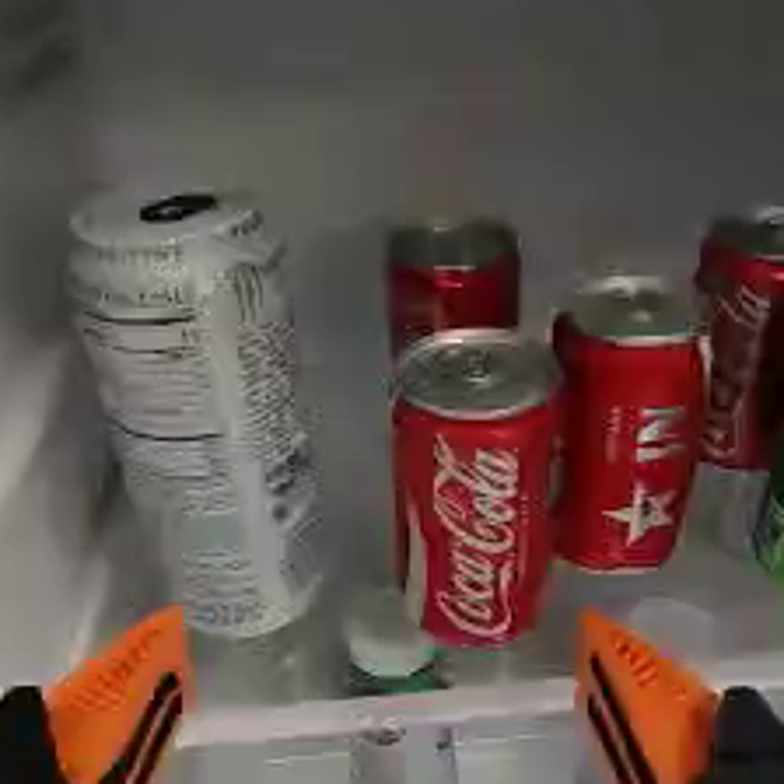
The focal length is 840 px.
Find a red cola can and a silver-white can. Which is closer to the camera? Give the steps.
Red cola can: pixel (456, 267), depth ≈ 33.8 cm
Silver-white can: pixel (176, 271), depth ≈ 23.0 cm
Depths: 23.0 < 33.8
Answer: silver-white can
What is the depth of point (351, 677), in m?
0.348
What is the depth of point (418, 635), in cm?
34.2
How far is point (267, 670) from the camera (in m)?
0.330
